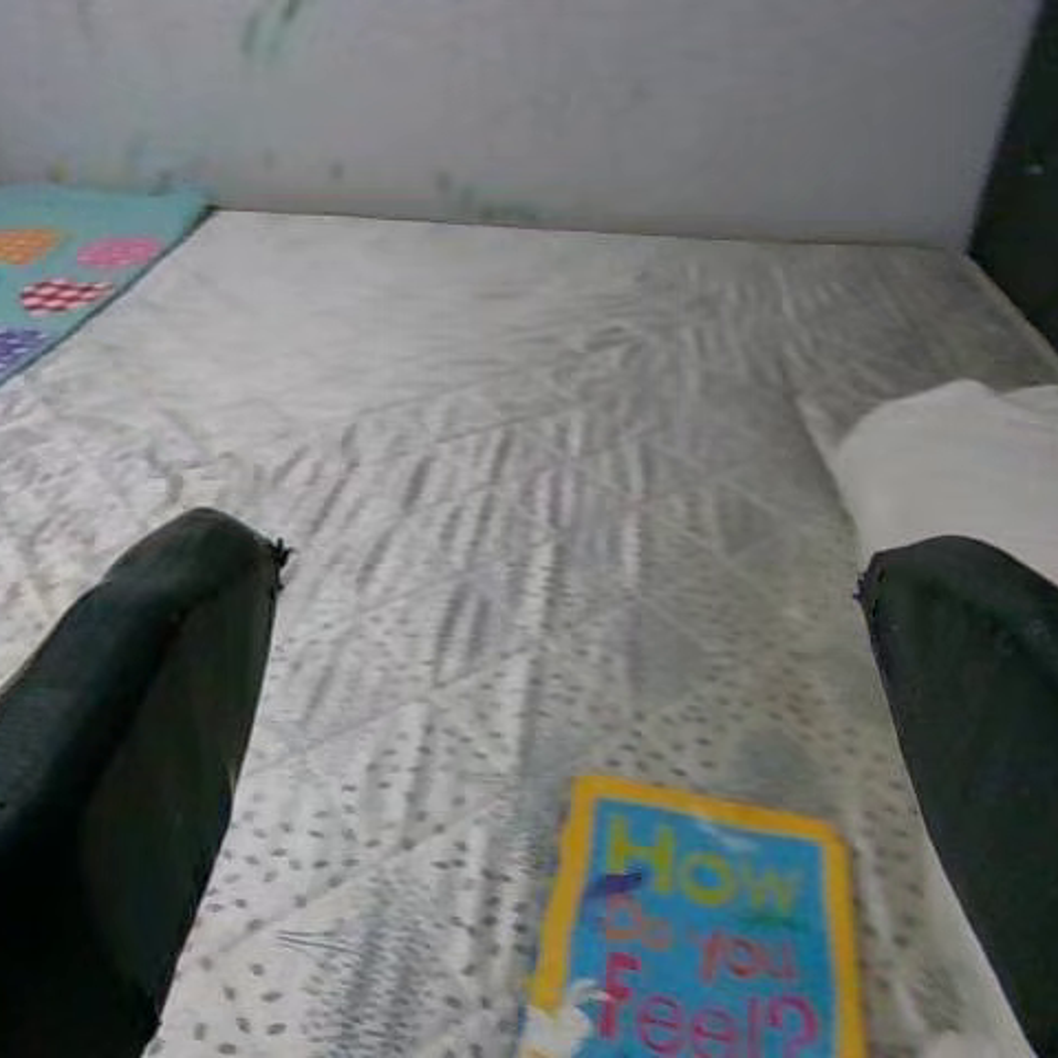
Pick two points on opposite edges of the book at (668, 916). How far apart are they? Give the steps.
Physical size ≈ 16.5 cm
Edge pixels: (545, 916), (854, 916)
Size in the image = 854 - 545 = 309 px
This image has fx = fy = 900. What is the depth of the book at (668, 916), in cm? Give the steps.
Depth = focal length · physical size / size in the image = 900 · 16.5 / 309 = 48.1 cm
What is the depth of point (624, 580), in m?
0.717
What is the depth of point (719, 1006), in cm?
44.1
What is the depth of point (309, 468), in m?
0.845
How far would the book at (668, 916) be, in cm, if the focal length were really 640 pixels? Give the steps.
Depth = focal length · physical size / size in the image = 640 · 16.5 / 309 = 34.2 cm
